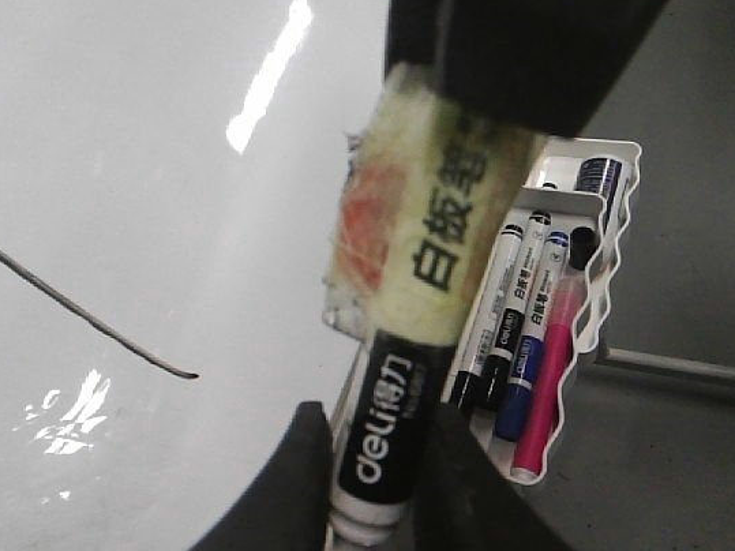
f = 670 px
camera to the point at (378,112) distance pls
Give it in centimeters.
9.6
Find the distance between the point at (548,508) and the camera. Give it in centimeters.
106.0
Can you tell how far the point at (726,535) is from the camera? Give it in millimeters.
965
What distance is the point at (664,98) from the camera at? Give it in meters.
1.354
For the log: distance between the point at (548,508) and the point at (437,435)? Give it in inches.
41.5
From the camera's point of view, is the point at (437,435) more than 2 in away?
yep
